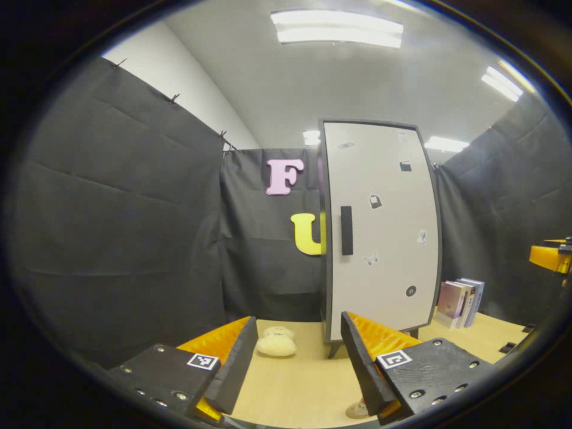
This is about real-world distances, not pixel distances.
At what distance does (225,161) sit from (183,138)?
20.16 inches

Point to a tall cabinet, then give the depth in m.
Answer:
[382,239], 0.533 m

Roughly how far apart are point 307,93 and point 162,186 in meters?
2.657

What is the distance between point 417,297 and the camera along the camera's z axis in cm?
46.8

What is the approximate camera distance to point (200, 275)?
1.039m

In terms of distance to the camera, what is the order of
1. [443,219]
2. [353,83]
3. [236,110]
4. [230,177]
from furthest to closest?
[236,110], [353,83], [230,177], [443,219]

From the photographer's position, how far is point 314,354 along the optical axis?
0.544 metres

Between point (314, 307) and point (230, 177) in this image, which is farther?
point (230, 177)

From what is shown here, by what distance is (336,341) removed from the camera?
48.3 cm

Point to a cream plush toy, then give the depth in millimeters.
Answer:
(277, 344), 545 millimeters

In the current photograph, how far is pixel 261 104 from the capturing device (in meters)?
2.720

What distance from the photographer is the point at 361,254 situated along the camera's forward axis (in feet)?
1.756

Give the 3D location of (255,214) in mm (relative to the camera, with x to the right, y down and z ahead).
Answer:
(-222, -3, 1390)

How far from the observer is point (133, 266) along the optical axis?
0.618 meters

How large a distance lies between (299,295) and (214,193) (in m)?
1.025

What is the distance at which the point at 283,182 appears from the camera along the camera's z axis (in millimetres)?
1537

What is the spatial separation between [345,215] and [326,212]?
2.38 inches

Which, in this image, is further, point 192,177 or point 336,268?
point 192,177

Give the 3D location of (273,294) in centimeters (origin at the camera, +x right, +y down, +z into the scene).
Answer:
(-8.4, 59.4, 114.3)
